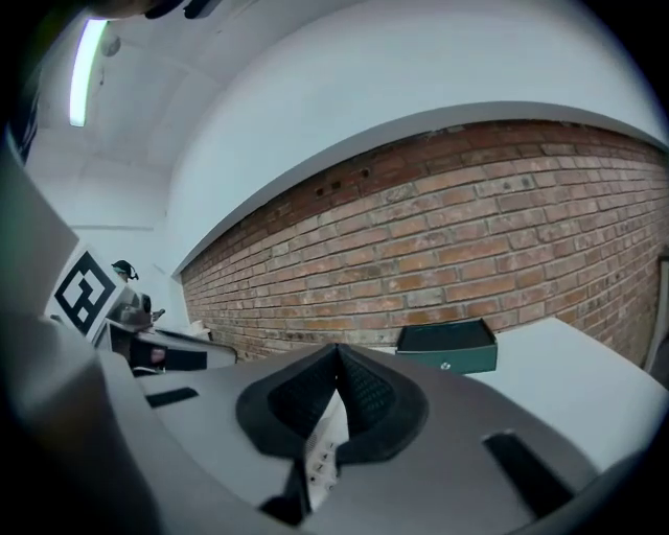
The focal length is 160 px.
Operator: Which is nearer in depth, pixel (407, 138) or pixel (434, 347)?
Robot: Pixel (434, 347)
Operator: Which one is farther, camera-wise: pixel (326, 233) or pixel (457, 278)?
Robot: Pixel (326, 233)
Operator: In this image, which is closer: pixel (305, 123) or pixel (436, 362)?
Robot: Pixel (436, 362)
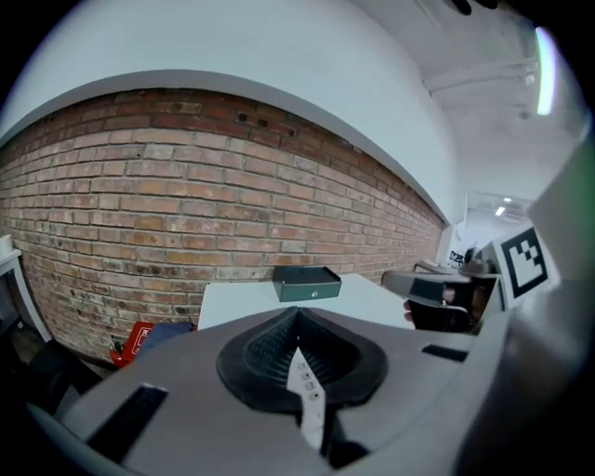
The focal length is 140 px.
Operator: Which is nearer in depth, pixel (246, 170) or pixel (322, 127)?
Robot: Pixel (246, 170)
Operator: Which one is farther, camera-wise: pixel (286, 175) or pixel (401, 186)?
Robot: Pixel (401, 186)
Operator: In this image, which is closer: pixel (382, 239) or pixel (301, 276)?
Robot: Pixel (301, 276)
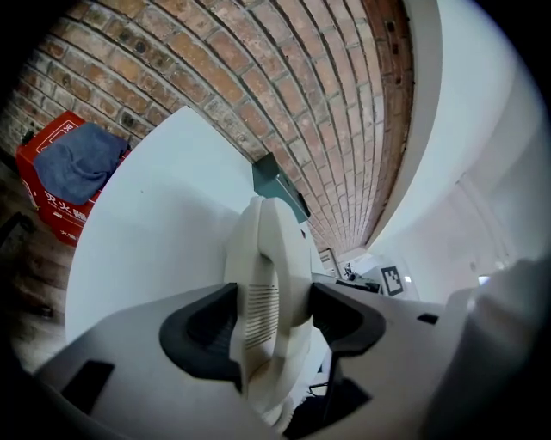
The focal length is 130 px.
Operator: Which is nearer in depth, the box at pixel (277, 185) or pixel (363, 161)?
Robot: The box at pixel (277, 185)
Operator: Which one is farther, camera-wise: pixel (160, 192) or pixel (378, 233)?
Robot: Pixel (378, 233)
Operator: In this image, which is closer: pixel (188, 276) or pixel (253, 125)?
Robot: Pixel (188, 276)
